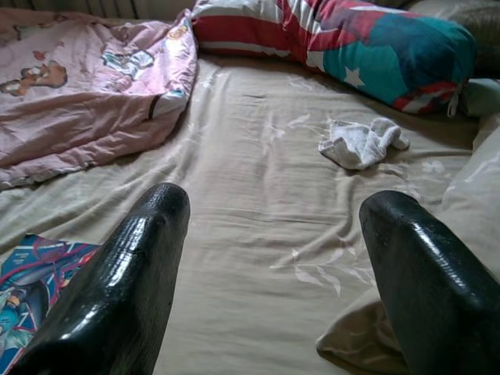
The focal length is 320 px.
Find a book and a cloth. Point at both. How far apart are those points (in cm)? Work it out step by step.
Book: pixel (32, 281), depth ≈ 42.3 cm
Cloth: pixel (360, 142), depth ≈ 65.2 cm
Gap in the image plane ≈ 56.9 cm
Depth gap = 65.2 − 42.3 = 22.9 cm
Distance = √(gap in the image plane² + depth gap²) = √(56.9² + 22.9²) = 61.3 cm
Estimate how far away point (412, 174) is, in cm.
60.9
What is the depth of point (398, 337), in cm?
8.2
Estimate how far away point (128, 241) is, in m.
0.066
